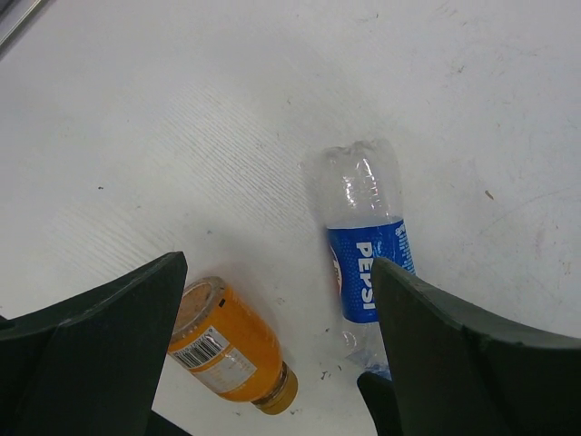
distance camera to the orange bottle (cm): 24
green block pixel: Not visible
